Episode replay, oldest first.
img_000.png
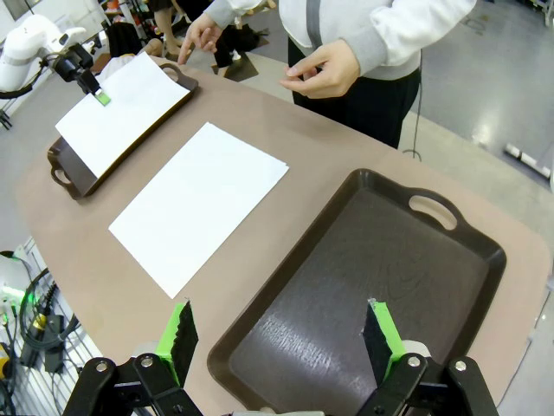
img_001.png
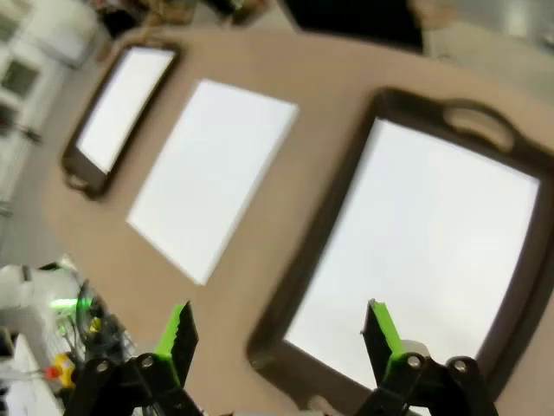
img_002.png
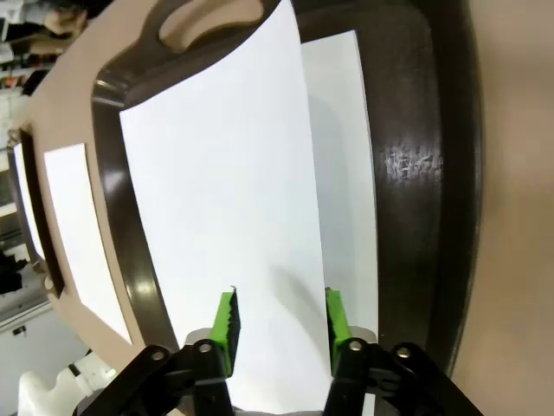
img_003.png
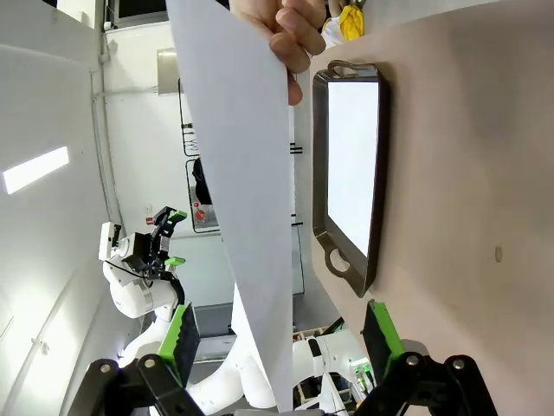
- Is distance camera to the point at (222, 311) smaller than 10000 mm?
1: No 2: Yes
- 2
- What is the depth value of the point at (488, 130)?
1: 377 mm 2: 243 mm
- 2
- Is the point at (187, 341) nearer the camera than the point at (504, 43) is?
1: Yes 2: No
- 1
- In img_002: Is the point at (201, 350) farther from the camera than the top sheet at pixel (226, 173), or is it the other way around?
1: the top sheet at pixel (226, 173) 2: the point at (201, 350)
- 1
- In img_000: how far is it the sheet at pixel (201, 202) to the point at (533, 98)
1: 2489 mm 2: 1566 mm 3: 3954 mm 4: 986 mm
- 1
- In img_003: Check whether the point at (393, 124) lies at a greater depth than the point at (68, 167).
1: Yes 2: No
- 2
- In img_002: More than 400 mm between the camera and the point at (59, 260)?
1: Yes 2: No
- 1
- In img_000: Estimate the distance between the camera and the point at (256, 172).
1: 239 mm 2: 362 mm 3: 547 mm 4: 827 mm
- 3
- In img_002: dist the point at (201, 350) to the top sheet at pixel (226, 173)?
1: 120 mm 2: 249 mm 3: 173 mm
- 1
